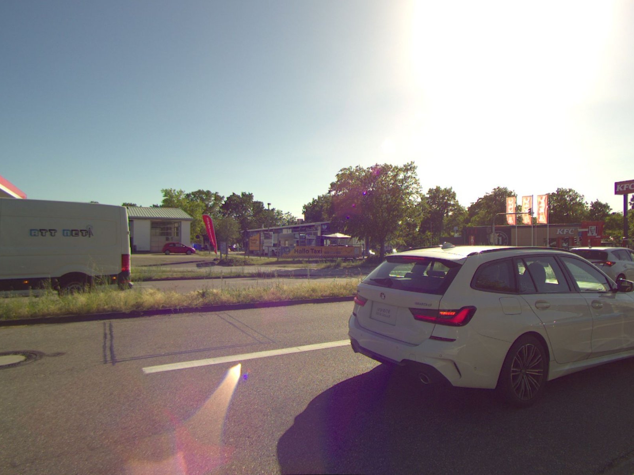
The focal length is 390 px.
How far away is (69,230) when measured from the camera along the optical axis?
9744 mm

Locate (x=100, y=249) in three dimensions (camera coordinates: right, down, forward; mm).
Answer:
(-5458, 299, 10008)

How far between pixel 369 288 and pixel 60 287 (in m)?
7.00

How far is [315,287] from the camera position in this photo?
10.2 metres

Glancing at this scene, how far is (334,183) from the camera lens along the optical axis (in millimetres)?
31948

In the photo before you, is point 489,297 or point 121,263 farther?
point 121,263

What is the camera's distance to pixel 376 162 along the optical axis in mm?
32836

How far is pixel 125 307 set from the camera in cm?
775

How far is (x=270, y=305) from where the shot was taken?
8.98 meters

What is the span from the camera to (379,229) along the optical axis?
31435 mm

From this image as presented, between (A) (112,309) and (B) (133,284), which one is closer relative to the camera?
(A) (112,309)

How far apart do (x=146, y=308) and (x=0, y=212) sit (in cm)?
453

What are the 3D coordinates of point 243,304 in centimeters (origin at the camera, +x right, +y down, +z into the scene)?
(-163, 144, 874)

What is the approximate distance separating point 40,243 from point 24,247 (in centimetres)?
31

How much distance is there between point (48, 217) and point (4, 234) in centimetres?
91

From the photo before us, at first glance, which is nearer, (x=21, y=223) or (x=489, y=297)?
(x=489, y=297)

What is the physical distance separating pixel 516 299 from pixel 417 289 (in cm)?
100

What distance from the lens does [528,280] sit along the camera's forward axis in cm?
391

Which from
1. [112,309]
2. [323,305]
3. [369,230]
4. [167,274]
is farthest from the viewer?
[369,230]

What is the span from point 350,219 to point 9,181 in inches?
1144

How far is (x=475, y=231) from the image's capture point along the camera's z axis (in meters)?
76.6

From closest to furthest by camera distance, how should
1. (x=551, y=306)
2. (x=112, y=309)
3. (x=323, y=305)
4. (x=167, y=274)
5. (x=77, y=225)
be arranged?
(x=551, y=306) < (x=112, y=309) < (x=323, y=305) < (x=77, y=225) < (x=167, y=274)

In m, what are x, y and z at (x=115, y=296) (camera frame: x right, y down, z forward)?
(-4.10, 1.15, 8.05)
